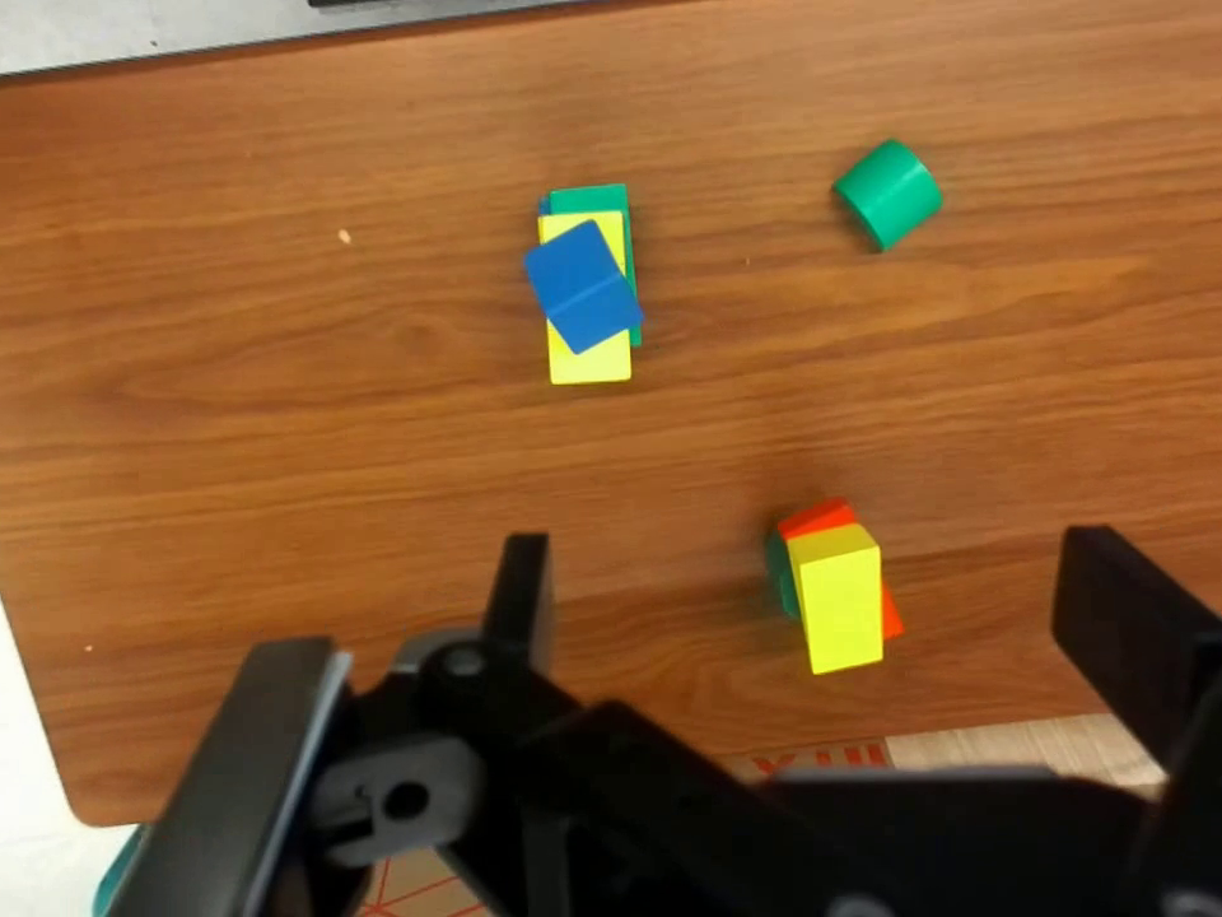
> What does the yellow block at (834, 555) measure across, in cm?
3 cm
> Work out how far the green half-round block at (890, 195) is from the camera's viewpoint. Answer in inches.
15 in
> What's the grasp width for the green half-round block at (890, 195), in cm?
3 cm
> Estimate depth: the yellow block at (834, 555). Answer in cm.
36 cm
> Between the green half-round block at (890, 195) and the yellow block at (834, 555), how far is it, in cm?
15 cm
